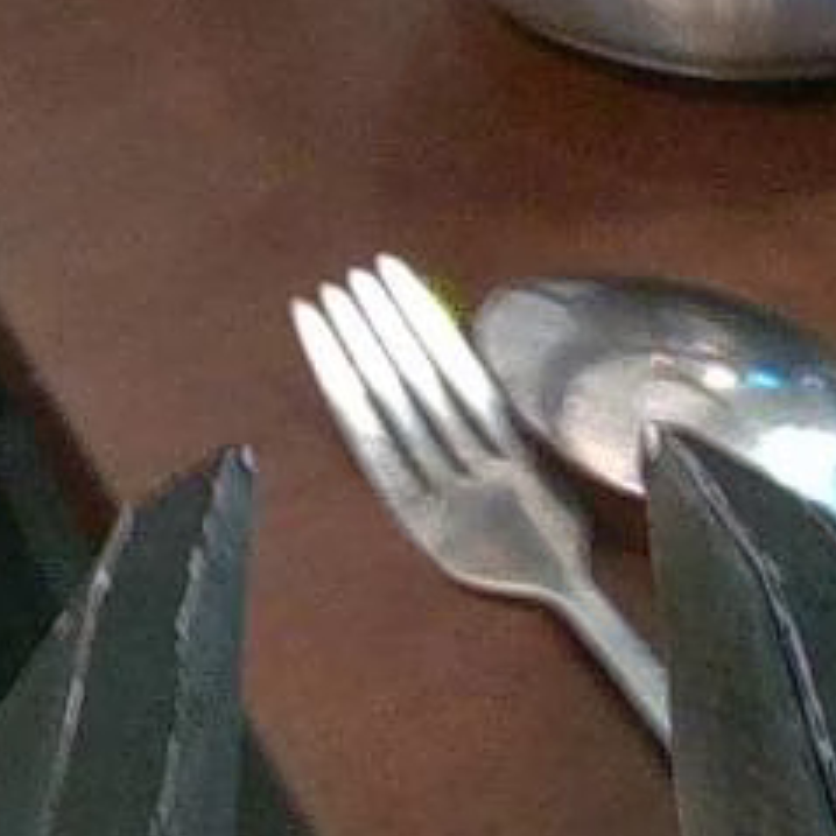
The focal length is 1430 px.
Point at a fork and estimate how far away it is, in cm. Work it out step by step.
Position in the image: (442, 452)
Edge pixels: (430, 555), (547, 480)
Size in pixels = sqrt((547 - 430)^2 + (555 - 480)^2) = 139 px
True size: about 2.0 cm
Distance from the camera = focal length * true size / size in pixels = 1430 * 2.0 / 139 = 20.6 cm
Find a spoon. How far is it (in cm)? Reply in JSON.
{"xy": [599, 358], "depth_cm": 20.6}
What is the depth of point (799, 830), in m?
0.073
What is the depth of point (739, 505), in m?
0.093
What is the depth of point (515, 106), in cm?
26.3
